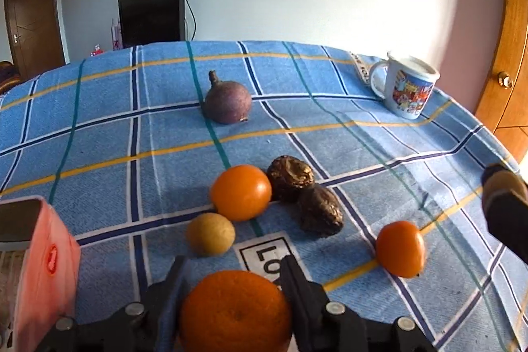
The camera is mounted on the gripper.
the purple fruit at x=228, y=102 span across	0.048 metres
